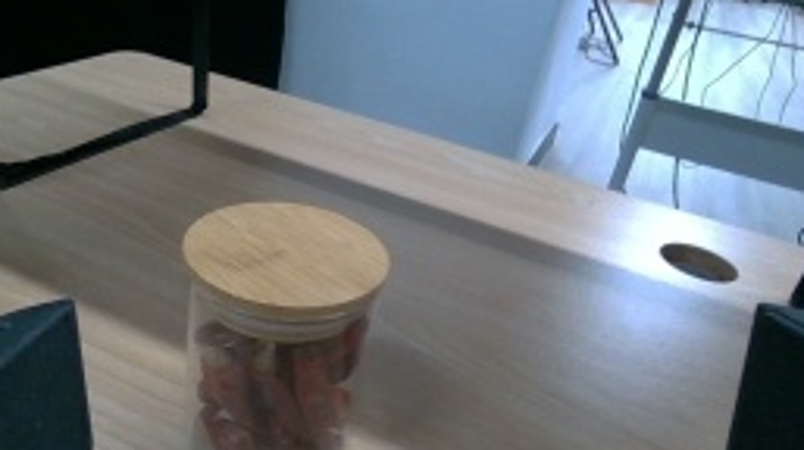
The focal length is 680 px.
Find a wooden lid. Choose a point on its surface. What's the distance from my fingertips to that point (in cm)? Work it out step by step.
Where the fingertips would meet: at (401, 329), depth ≈ 11.2 cm
Wooden lid: at (289, 260), depth ≈ 17.3 cm
Forward = object depth − fingertip depth = 17.3 − 11.2 = 6.1 cm
Right of the fingertips ≈ -2.3 cm
Down from the fingertips ≈ -1.4 cm
Straight-line distance = √(forward² + right² + down²) = √(6.1² + (-2.3)² + (-1.4)²) = 6.7 cm
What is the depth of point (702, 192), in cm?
232.7
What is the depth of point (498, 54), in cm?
180.2
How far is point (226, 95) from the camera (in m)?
0.525
